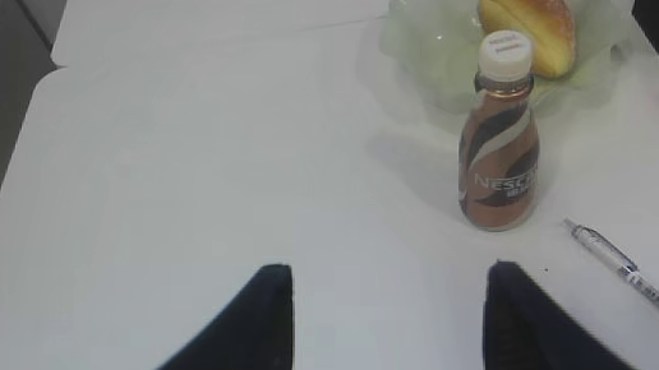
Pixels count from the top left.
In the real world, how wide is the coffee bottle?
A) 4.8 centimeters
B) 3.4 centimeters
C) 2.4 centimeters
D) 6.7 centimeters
A)

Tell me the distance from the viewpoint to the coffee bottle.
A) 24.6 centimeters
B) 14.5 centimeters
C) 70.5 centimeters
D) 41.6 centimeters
D)

